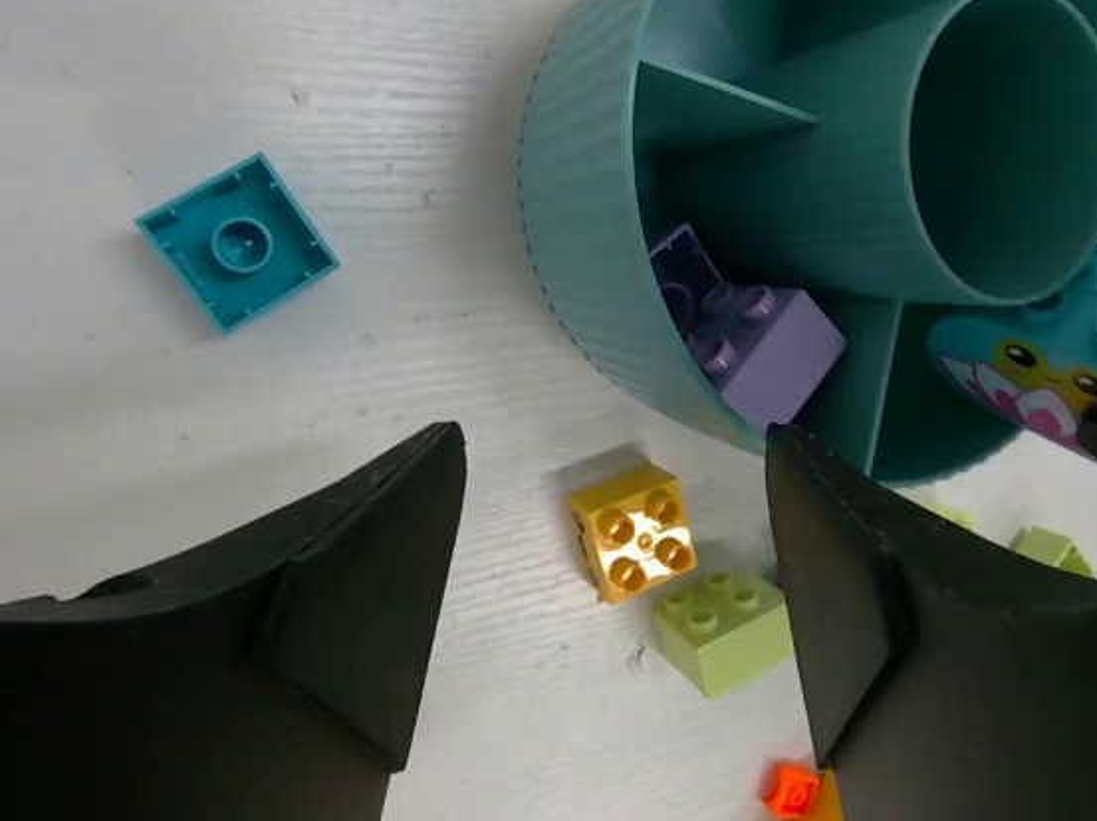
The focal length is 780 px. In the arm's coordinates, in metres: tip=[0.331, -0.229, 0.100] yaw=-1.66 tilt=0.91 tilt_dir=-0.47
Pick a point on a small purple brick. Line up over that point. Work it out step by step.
Small purple brick: pixel (764, 344)
Going straight down, the gripper lands at: (490, 393)
Error right in the picture ≈ 0.041 m
Error up in the picture ≈ 0.017 m
Picture right, in the arm's axes = (cos(yaw), sin(yaw)) = (cos(-1.66), sin(-1.66)) = (-0.089, -0.996)
Picture up, in the arm's axes = (-sin(yaw), cos(yaw)) = (0.996, -0.089)
Move = error right × picture right + error up × picture up = 0.041 × (-0.089, -0.996) + 0.017 × (0.996, -0.089) = (0.013, -0.042) m
Goal = tip + move = (0.331, -0.229) + (0.013, -0.042) = (0.344, -0.271) m
Length of the move = √(0.013² + (-0.042)²) = 0.044 m
Lined up before the move (within 0.02 m)? 0.044 ≥ 0.02, so no
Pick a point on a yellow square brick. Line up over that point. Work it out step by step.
Yellow square brick: pixel (631, 518)
Going straight down, the gripper lands at: (490, 393)
Error right in the picture ≈ 0.038 m
Error up in the picture ≈ -0.038 m
Picture right, in the arm's axes = (cos(yaw), sin(yaw)) = (cos(-1.66), sin(-1.66)) = (-0.089, -0.996)
Picture up, in the arm's axes = (-sin(yaw), cos(yaw)) = (0.996, -0.089)
Move = error right × picture right + error up × picture up = 0.038 × (-0.089, -0.996) + (-0.038) × (0.996, -0.089) = (-0.041, -0.034) m
Goal = tip + move = (0.331, -0.229) + (-0.041, -0.034) = (0.290, -0.263) m
Length of the move = √((-0.041)² + (-0.034)²) = 0.053 m
Lined up before the move (within 0.02 m)? 0.053 ≥ 0.02, so no
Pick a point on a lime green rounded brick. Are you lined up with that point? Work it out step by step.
Lime green rounded brick: pixel (725, 633)
Going straight down, the gripper lands at: (490, 393)
Error right in the picture ≈ 0.066 m
Error up in the picture ≈ -0.076 m
Picture right, in the arm's axes = (cos(yaw), sin(yaw)) = (cos(-1.66), sin(-1.66)) = (-0.089, -0.996)
Picture up, in the arm's axes = (-sin(yaw), cos(yaw)) = (0.996, -0.089)
Move = error right × picture right + error up × picture up = 0.066 × (-0.089, -0.996) + (-0.076) × (0.996, -0.089) = (-0.082, -0.059) m
Goal = tip + move = (0.331, -0.229) + (-0.082, -0.059) = (0.249, -0.288) m
Length of the move = √((-0.082)² + (-0.059)²) = 0.101 m
Lined up (within 0.02 m)? 0.101 ≥ 0.02, so no
